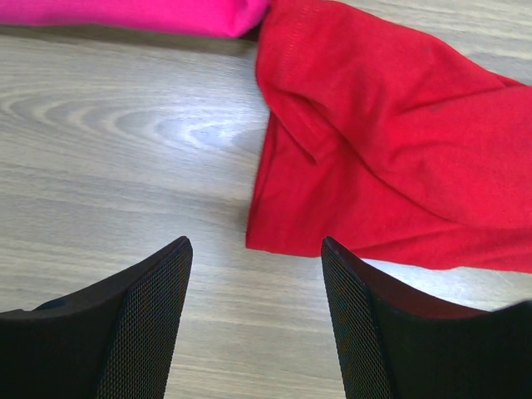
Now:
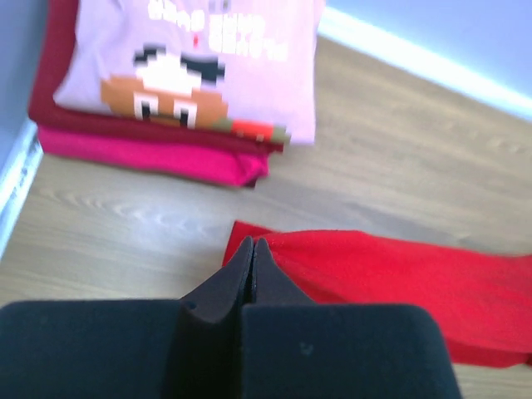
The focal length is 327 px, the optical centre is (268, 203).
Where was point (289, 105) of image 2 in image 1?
out of view
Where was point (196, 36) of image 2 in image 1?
out of view
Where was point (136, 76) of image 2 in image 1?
out of view
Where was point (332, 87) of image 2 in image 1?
out of view
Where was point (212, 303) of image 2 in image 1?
on the gripper
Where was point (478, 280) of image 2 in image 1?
out of view
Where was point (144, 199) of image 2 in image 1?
[78, 89]
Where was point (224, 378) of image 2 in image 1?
on the gripper
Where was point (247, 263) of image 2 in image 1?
on the gripper
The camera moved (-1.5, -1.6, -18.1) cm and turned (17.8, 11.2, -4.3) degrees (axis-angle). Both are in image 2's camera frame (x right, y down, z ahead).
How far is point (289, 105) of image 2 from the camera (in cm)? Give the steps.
Same point in image 1: out of view, so can't triangulate
Estimated depth ≈ 32.2 cm
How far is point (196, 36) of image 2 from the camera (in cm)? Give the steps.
Same point in image 1: out of view, so can't triangulate
Estimated depth ≈ 30.6 cm
